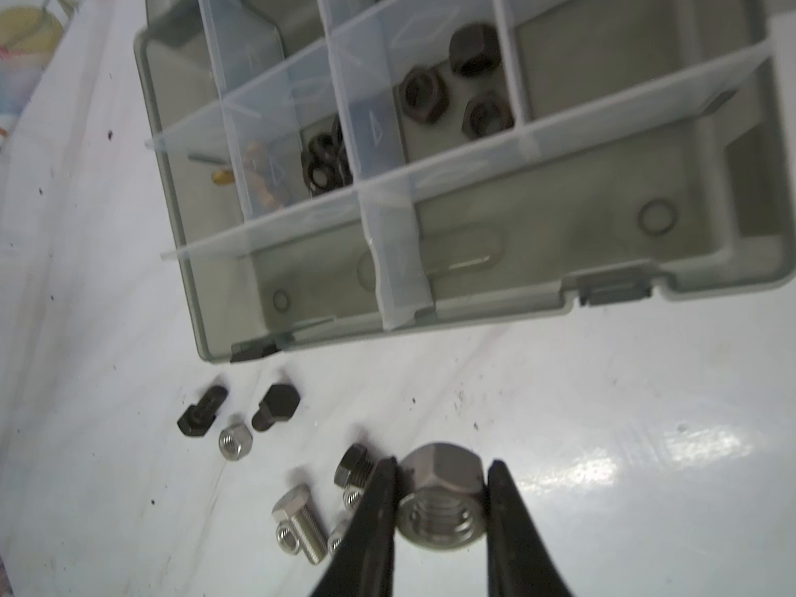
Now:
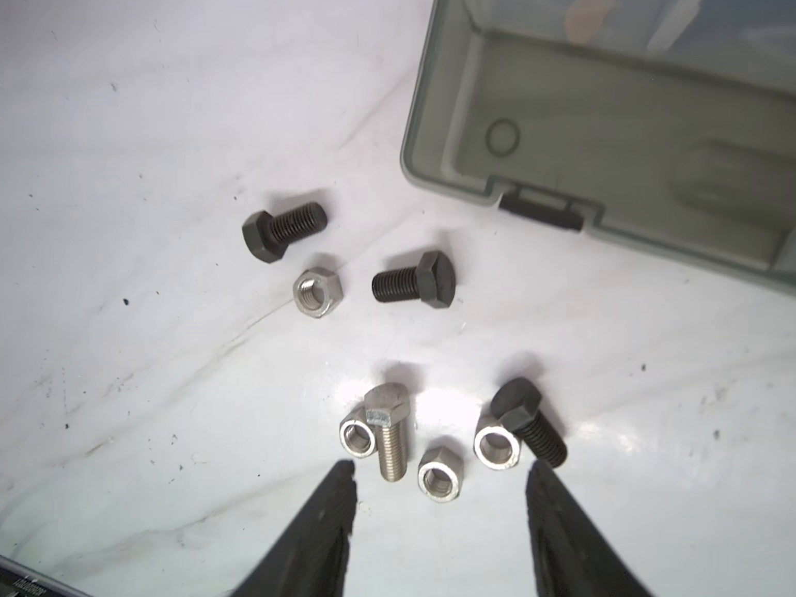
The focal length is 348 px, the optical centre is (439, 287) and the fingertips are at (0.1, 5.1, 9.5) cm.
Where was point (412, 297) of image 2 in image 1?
[273, 421]
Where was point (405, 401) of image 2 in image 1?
[302, 495]
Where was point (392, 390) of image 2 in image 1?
[293, 491]
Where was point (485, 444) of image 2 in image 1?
[351, 504]
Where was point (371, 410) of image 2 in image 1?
[279, 514]
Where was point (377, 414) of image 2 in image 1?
[282, 515]
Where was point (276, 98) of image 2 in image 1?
[181, 333]
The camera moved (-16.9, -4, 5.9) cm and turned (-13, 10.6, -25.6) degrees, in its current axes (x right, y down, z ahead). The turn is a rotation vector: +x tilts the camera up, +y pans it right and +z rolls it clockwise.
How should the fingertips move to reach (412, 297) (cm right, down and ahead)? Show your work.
In image 1: (273, 421)
Lens distortion: small
With the camera's turn undone = (273, 421) rotated by (13, -10.6, 25.6) degrees = (166, 245)
Disparity in x = 166 − 412 = -246 px
Pixels from centre = 166 − 439 = -273 px
Depth = (focal length × move right − pixels from centre × move ahead) ÷ disparity = (348 × (-16.9) − (-273) × 5.9) ÷ (-246) = (-5881.2 − (-1610.7)) ÷ (-246) = -4270.5 ÷ (-246) = 17.4 cm
Right of the camera = (x − centre x) × depth ÷ focal length = (412 − 439) × 17.4 ÷ 348 = -1.3 cm
Down from the camera = (y − centre y) × depth ÷ focal length = (297 − 287) × 17.4 ÷ 348 = 0.5 cm
Offset = (right, down, depth) − fingertips = (-1.3, 0.5, 17.4) − (0.1, 5.1, 9.5) = (-1.4, -4.6, 7.9) cm
Between the fingers? no
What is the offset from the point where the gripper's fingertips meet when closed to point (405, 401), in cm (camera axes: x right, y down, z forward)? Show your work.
In image 1: (302, 495)
Lens distortion: small
With the camera's turn undone = (302, 495) rotated by (13, -10.6, 25.6) degrees = (174, 326)
Disparity in x = 174 − 405 = -231 px
Pixels from centre = 174 − 439 = -265 px
Depth = (focal length × move right − pixels from centre × move ahead) ÷ disparity = (348 × (-16.9) − (-265) × 5.9) ÷ (-231) = (-5881.2 − (-1563.5)) ÷ (-231) = -4317.7 ÷ (-231) = 18.7 cm
Right of the camera ≈ -1.8 cm
Down from the camera ≈ 5.7 cm
Offset = (right, down, depth) − fingertips = (-1.8, 5.7, 18.7) − (0.1, 5.1, 9.5) = (-1.9, 0.6, 9.2) cm
Between the fingers? no
